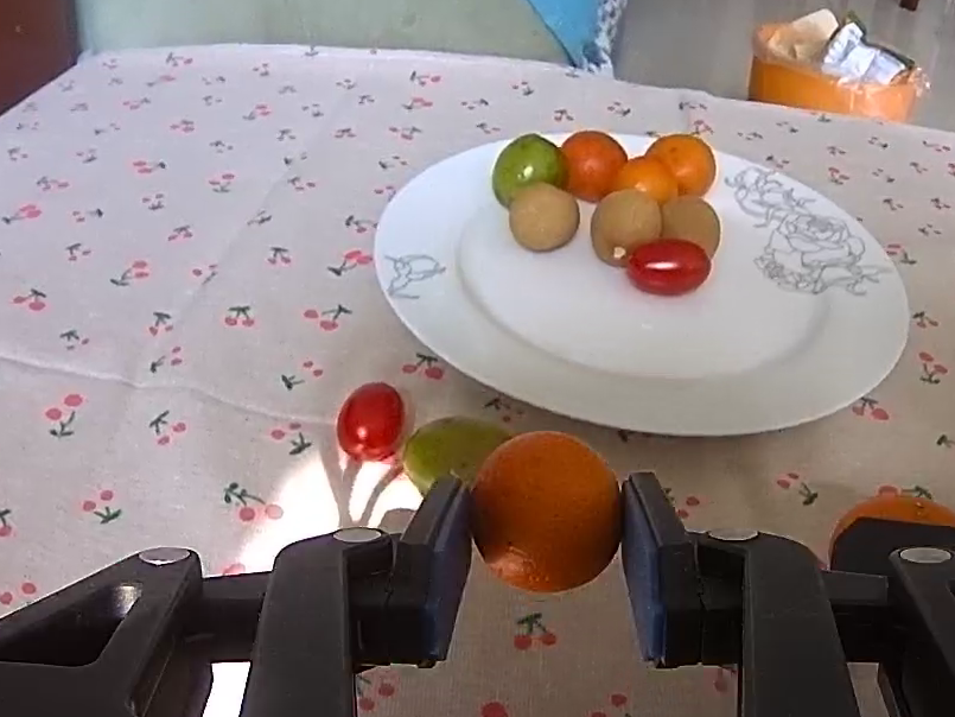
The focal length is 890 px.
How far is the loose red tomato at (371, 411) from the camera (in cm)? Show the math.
Actual span ≈ 2.4 cm
Edge pixels: (371, 382), (371, 461)
Span in pixels = 461 − 382 = 79 px
Distance from the camera = focal length × actual span / span in pixels = 890 × 2.4 / 79 = 27.0 cm
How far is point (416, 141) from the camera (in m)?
0.44
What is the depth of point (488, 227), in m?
0.36
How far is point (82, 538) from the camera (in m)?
0.21
